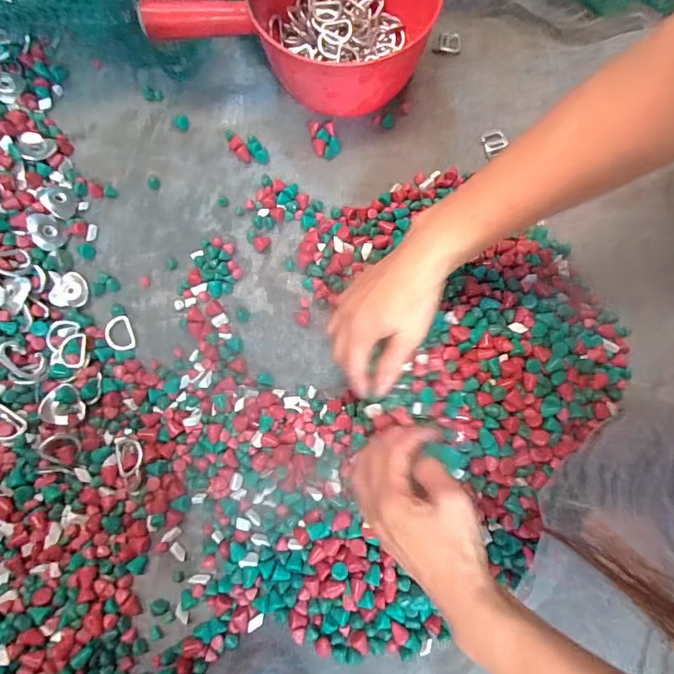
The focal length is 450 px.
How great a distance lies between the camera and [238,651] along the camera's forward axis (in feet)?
1.195

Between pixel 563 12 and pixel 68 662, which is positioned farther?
pixel 563 12

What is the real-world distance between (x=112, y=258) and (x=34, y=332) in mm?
98

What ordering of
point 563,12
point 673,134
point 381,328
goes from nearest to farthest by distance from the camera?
point 673,134 < point 381,328 < point 563,12

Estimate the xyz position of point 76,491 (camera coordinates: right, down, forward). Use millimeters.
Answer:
(-221, 131, 379)

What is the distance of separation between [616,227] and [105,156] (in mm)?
523

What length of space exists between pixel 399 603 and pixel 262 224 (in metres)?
0.370

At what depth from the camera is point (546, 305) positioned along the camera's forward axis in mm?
415

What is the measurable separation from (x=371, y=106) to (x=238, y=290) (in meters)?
0.242

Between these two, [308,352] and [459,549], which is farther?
[308,352]

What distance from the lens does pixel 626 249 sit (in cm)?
44.3

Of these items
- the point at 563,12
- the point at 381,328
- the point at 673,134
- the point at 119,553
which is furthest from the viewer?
the point at 563,12

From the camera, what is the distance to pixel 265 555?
391mm

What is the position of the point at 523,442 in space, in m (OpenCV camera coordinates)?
(0.159, 0.090, 0.381)

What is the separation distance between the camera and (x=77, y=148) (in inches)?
18.32

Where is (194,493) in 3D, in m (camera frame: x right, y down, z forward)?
(-0.128, 0.141, 0.402)

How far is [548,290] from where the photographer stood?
42.2 cm

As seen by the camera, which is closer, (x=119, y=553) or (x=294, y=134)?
(x=119, y=553)

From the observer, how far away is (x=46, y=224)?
43.6 cm

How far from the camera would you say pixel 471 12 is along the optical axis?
1.721 feet

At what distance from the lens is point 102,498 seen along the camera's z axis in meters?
0.383

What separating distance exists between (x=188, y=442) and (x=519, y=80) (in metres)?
0.512

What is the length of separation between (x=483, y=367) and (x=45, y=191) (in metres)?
0.454
